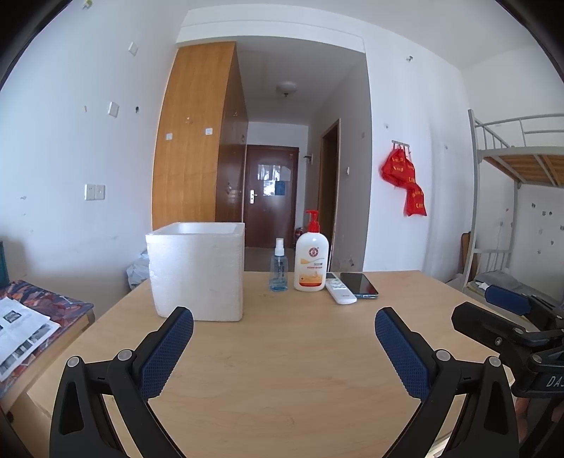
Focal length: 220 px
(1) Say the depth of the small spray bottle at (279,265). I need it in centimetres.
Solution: 52.2
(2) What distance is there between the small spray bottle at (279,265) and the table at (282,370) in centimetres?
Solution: 28.8
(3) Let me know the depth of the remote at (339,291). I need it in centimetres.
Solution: 49.0
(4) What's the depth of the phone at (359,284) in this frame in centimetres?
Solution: 55.5
